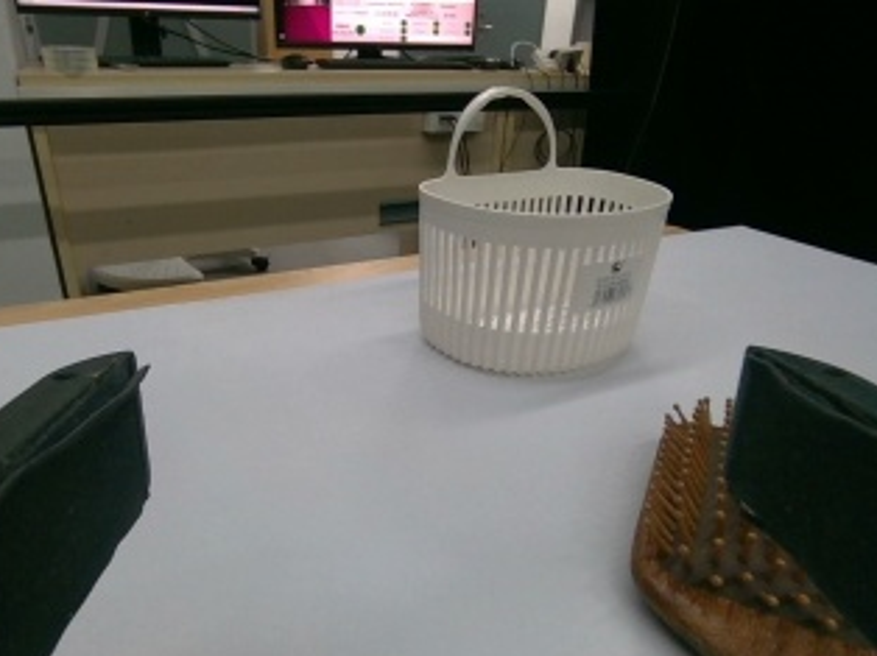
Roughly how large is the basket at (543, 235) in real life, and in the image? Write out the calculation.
Real span ≈ 14.2 cm
Edges: (420, 207), (651, 270)
Apparent span = √((651 - 420)² + (270 - 207)²) = 239 px
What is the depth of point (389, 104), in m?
1.198
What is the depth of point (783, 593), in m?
0.193
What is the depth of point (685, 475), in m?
0.235
